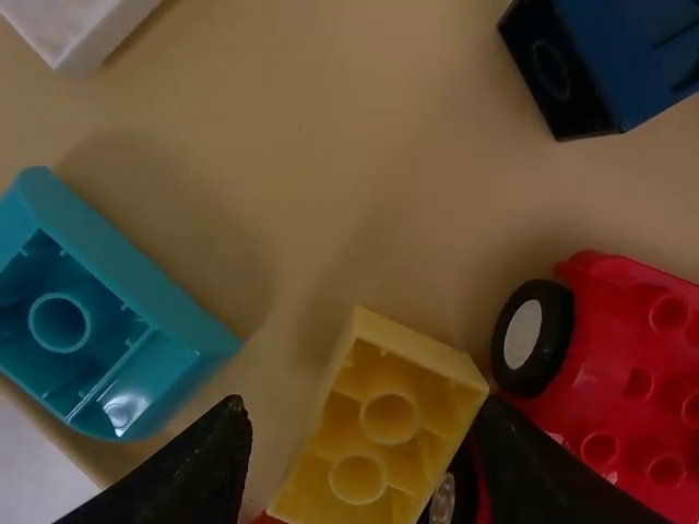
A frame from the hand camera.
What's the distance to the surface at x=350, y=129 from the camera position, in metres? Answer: Roughly 0.105 m
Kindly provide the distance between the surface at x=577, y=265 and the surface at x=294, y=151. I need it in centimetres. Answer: Roughly 7.3 cm
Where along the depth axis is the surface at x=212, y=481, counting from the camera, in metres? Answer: Roughly 0.074 m
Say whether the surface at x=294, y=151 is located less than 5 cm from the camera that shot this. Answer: No
